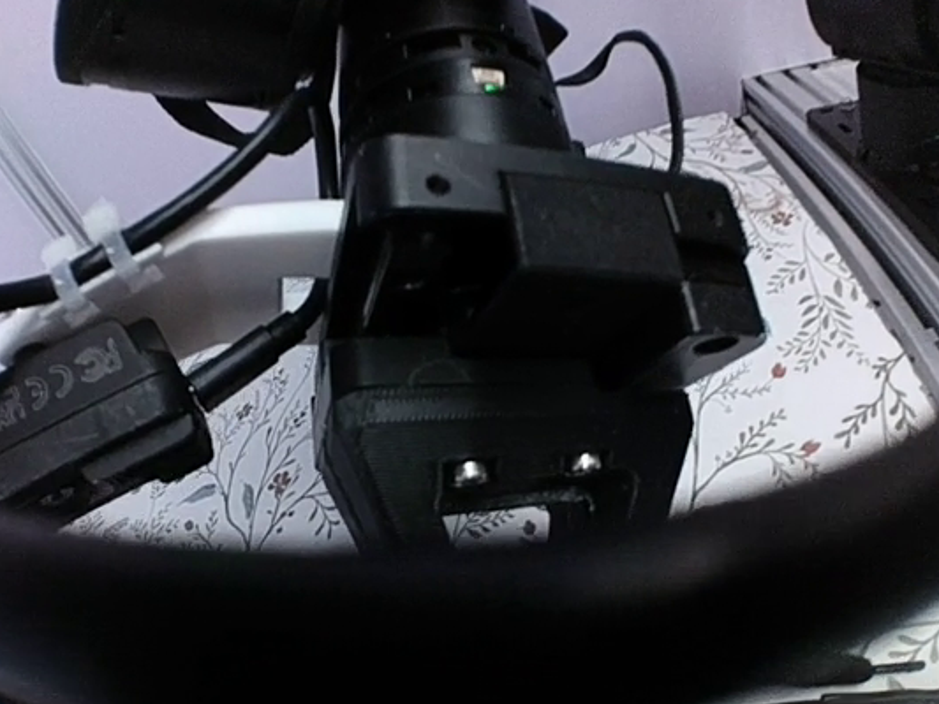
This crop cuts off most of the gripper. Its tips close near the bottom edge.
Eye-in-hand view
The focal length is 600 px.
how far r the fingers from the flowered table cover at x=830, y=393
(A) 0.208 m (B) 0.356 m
A
